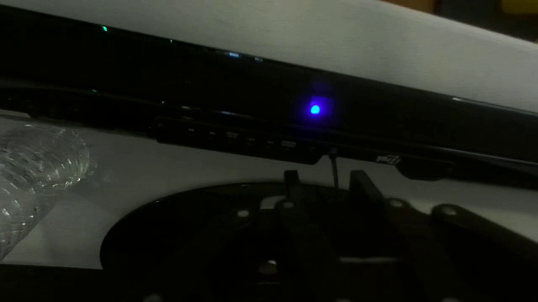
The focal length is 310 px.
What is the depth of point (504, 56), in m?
0.286
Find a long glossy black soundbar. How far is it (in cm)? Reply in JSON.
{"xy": [98, 76], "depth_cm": 19.1}
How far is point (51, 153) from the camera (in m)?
0.268
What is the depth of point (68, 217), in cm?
31.7
